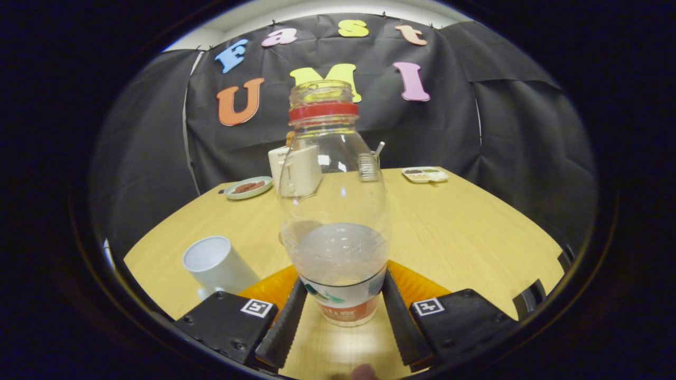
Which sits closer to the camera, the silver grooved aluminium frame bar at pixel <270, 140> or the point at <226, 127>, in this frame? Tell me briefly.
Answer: I can't spot any silver grooved aluminium frame bar.
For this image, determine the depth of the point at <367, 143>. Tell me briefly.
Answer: Looks like 77.2 cm.
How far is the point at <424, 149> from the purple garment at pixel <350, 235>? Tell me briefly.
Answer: I don't see any purple garment in this image.
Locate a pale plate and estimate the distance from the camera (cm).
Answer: <240, 196>, 51.6 cm
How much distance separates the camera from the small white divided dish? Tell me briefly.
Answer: It's about 55.4 cm away.
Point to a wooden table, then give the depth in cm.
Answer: <465, 227>, 25.1 cm
